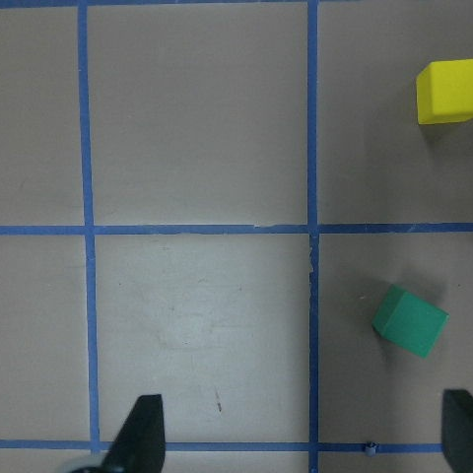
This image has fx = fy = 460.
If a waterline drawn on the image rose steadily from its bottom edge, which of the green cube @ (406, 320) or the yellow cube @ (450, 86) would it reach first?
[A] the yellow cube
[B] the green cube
[B]
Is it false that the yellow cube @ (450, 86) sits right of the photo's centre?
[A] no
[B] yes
[A]
